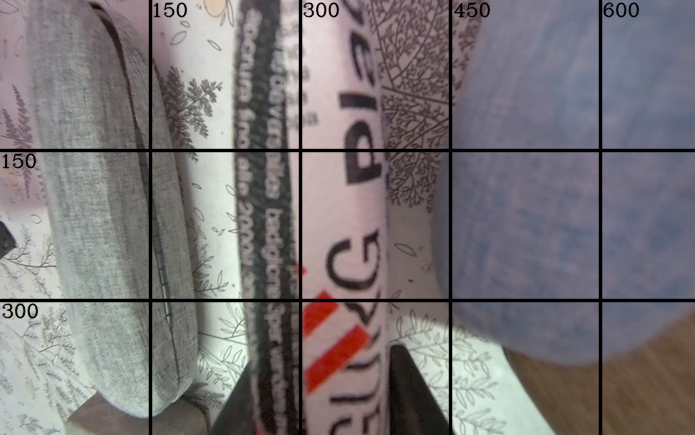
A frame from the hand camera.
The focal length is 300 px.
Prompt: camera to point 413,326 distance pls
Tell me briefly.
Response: The range from the camera to point 413,326 is 11.8 cm.

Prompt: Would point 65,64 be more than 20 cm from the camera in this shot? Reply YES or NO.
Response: NO

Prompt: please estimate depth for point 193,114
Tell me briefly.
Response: The camera's distance to point 193,114 comes out to 11.9 cm.

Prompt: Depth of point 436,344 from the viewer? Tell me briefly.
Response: Point 436,344 is at a depth of 11.8 cm.

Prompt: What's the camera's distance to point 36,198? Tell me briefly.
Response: The image puts point 36,198 at a depth of 15.9 cm.

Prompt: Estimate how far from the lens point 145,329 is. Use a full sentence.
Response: In this image, the depth of point 145,329 is roughly 11.0 cm.

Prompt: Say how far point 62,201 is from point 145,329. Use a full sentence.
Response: The real-world distance between point 62,201 and point 145,329 is approximately 5.1 cm.

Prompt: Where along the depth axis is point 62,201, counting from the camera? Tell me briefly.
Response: The camera is separated from point 62,201 by 9.7 cm.

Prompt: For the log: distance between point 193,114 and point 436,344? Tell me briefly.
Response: Between point 193,114 and point 436,344, the distance is 12.8 cm.

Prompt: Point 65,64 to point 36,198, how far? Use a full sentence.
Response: Measured point to point, point 65,64 and point 36,198 are 12.1 cm apart.

